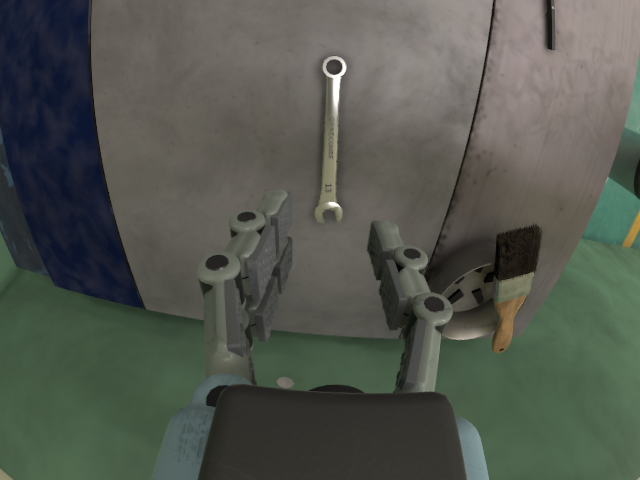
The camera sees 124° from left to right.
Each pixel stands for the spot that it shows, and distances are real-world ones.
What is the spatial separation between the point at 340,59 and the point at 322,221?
0.166m

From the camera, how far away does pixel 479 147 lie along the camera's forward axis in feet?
0.877

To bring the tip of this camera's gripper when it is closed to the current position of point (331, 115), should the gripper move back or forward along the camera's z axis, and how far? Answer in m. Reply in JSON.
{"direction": "forward", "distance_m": 0.108}

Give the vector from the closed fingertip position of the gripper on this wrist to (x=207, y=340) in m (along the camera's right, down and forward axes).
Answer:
(-0.035, 0.026, -0.073)

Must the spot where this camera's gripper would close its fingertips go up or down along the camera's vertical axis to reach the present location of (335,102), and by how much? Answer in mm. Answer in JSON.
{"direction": "up", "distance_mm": 124}

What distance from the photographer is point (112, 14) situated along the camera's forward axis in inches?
7.49

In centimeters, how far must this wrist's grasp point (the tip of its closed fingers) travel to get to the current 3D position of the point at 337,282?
23.3

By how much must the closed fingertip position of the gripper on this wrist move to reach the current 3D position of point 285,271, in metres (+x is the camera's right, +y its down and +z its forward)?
(-0.022, 0.015, -0.002)

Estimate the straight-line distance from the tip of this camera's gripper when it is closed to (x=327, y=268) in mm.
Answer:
217

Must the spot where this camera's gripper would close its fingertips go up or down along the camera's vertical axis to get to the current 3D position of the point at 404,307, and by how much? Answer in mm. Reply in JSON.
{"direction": "down", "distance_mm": 24}

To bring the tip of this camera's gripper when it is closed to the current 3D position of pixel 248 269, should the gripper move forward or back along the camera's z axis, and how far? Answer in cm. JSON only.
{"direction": "back", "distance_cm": 4.9}

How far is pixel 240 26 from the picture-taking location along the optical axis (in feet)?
0.698

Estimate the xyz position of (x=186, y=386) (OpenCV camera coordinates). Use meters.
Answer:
(-0.243, 0.266, 0.456)

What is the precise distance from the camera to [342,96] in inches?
9.82

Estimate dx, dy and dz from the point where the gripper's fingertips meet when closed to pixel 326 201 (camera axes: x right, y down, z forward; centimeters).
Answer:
(0.1, -4.0, 15.8)

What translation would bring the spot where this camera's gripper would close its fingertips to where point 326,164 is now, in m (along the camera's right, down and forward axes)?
(0.001, -0.074, 0.136)

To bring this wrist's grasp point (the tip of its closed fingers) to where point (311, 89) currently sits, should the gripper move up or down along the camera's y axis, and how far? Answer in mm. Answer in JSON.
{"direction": "up", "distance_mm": 138}

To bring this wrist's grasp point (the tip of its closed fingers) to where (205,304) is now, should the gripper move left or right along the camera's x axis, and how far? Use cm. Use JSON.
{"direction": "left", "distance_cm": 4.0}
